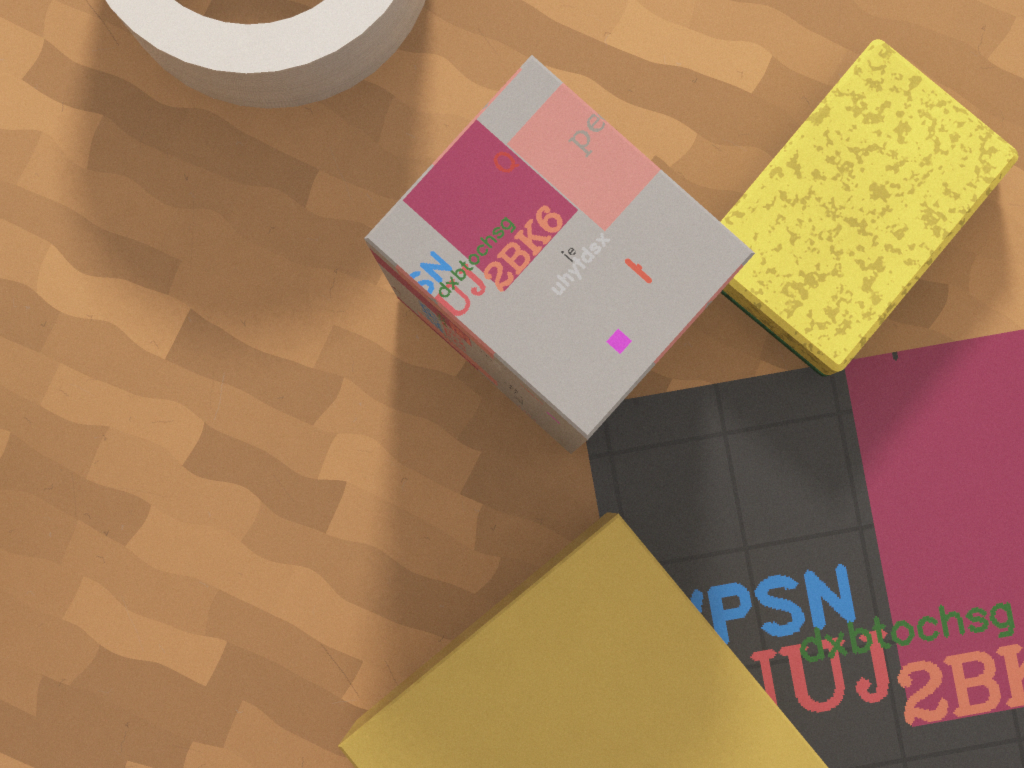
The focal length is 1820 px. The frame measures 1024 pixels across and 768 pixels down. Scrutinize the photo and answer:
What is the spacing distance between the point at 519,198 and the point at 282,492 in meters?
0.168

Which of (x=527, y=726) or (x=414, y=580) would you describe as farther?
(x=414, y=580)

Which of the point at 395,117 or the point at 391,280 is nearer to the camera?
the point at 391,280

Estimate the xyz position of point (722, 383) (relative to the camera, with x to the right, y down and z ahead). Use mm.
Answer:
(67, 0, 576)

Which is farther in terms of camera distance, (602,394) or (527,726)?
(527,726)

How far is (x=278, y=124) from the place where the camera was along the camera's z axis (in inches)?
22.92

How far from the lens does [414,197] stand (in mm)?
447

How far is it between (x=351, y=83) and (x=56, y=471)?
0.155m

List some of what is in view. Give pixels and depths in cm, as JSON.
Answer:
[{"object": "sponge", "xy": [859, 207], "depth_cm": 55.3}]

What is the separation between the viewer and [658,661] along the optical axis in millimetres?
508

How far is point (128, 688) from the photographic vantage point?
1.872 ft

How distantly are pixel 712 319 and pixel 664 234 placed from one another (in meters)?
0.136

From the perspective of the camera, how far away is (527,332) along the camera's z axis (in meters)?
0.445

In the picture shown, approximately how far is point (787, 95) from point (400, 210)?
0.186 m

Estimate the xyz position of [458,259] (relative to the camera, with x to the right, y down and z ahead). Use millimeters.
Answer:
(-13, -31, 446)

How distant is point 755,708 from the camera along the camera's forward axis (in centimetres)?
50.7

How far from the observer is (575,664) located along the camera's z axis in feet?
1.667

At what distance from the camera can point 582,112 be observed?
1.470 feet
